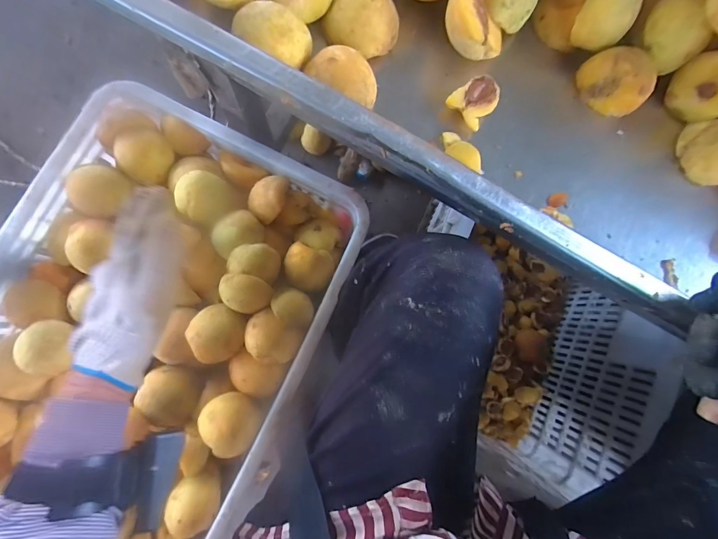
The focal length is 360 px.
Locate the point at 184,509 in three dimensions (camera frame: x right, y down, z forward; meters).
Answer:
(-0.184, 0.253, 0.379)

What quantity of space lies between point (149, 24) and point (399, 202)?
502mm

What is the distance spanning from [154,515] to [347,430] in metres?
0.16

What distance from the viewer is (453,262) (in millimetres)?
271

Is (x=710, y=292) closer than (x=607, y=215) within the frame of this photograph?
Yes

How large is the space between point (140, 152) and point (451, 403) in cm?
41.9

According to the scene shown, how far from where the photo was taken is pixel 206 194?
413mm

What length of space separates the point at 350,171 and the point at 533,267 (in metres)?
0.39

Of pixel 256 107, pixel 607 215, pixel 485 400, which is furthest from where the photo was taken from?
pixel 485 400

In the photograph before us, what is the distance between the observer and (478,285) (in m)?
0.27

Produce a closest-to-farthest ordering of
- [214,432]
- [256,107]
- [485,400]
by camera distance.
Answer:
[214,432] → [256,107] → [485,400]

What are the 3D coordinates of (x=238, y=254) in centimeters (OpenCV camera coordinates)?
(-13.7, -1.7, 40.9)

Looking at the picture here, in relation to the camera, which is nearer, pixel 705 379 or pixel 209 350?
pixel 705 379

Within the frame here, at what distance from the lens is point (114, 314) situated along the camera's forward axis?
10.51 inches

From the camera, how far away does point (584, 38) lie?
1.089ft

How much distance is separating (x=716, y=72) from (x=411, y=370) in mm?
383

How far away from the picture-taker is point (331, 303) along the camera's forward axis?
16.15 inches

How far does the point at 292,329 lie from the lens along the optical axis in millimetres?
417

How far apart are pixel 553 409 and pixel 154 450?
1.910ft

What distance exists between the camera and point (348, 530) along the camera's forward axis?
26.4 cm

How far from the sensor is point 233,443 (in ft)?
1.29

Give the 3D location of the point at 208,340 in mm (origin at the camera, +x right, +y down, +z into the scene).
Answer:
(-166, 78, 397)
